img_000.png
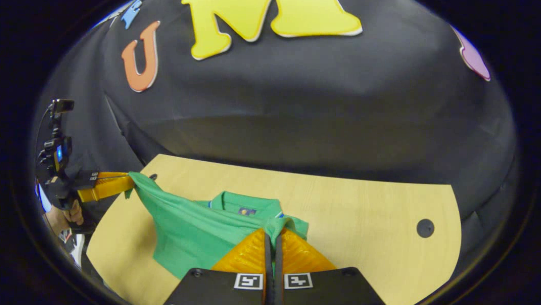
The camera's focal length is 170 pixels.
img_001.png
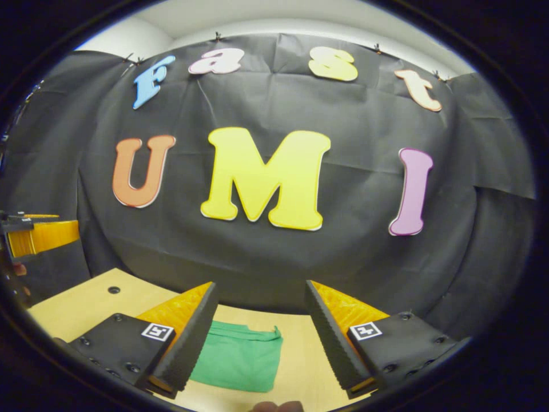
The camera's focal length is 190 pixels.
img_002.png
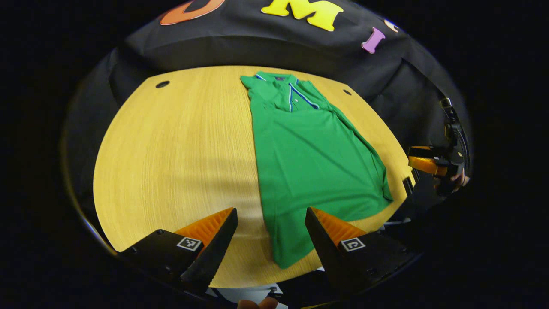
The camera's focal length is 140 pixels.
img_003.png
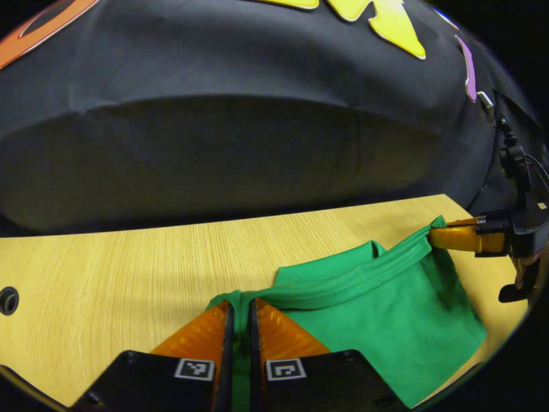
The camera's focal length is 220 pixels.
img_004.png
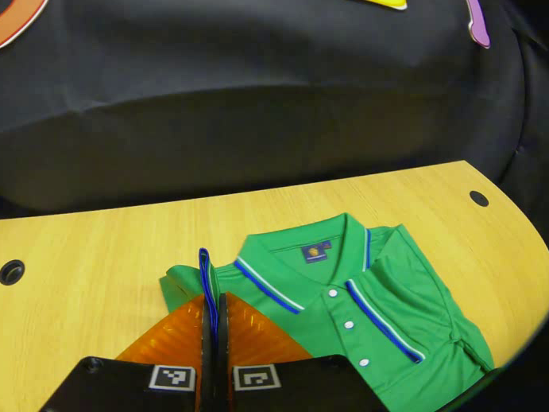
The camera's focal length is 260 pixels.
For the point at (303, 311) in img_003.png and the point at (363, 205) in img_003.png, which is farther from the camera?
The point at (363, 205) in img_003.png.

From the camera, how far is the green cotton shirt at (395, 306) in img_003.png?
18.4 cm.

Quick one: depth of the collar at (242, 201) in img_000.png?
36.7 cm.

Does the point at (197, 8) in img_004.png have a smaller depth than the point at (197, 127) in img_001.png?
Yes.

